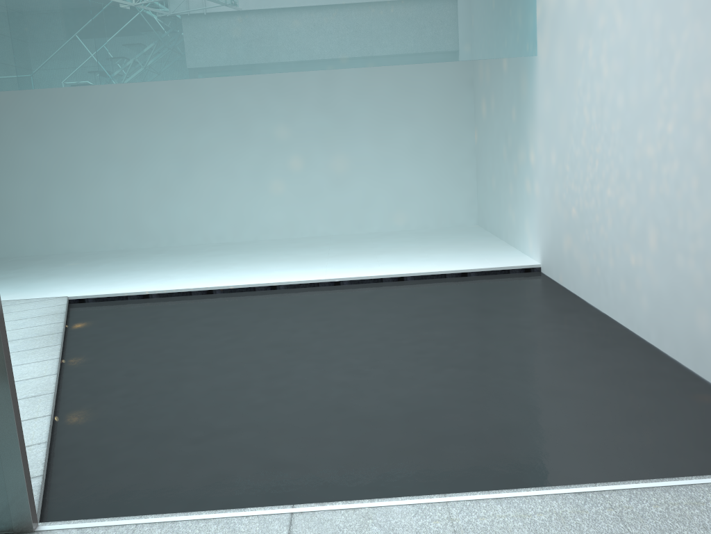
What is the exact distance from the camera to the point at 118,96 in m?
6.77

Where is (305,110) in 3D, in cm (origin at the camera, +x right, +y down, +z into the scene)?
(-55, -149, 683)

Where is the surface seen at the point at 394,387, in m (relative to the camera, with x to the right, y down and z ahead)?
(0.18, 0.64, 2.76)

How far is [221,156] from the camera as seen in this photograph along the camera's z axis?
6900 millimetres

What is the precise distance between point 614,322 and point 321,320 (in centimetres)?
172

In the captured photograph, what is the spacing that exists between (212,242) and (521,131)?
372 centimetres

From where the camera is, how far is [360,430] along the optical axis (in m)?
2.37

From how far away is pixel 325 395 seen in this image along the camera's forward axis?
2.73m

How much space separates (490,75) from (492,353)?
12.1ft

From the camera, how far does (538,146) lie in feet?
15.3

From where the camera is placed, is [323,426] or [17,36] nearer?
[323,426]

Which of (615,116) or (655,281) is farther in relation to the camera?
(615,116)

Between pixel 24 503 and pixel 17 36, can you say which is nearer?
pixel 24 503

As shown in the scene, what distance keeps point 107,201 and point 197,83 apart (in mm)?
1671

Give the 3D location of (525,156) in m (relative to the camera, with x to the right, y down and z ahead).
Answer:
(1.39, -0.73, 5.04)

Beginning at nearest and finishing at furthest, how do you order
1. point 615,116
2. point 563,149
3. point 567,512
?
point 567,512
point 615,116
point 563,149

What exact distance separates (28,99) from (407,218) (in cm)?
439

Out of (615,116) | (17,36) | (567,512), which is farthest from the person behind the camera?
(17,36)

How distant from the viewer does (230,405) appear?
8.83ft

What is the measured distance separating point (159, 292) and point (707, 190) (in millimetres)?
3790

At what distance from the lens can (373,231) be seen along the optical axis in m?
7.07

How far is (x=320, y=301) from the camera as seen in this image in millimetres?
4362

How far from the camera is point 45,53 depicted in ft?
14.7
